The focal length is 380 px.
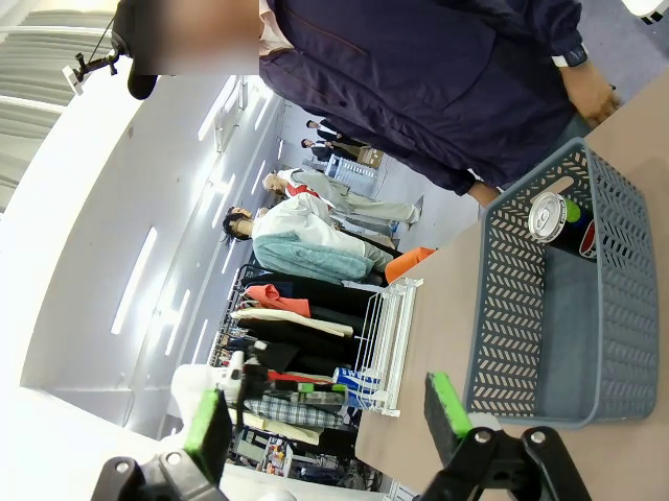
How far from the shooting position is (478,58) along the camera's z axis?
532mm

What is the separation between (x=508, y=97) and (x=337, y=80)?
303mm

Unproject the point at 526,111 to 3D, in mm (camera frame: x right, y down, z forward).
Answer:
(347, -267, 574)

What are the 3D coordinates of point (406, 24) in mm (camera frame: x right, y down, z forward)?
(123, -378, 517)

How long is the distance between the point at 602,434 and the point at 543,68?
58.7 centimetres

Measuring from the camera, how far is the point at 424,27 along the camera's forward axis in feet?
1.694

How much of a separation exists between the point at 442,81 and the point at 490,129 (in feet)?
0.421

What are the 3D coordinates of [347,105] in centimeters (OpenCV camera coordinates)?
(3.4, -28.9, 66.5)

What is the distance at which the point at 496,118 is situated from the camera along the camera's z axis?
0.595m

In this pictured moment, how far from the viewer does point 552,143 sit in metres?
0.620

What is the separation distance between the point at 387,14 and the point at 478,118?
23.9 centimetres

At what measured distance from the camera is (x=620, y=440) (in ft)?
1.090

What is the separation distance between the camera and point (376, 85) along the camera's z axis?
605 millimetres

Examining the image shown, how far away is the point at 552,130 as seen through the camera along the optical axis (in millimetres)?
599

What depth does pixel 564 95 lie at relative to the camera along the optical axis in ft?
1.819

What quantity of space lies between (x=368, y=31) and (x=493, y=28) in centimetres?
20.9

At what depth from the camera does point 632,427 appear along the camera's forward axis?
32.0 centimetres
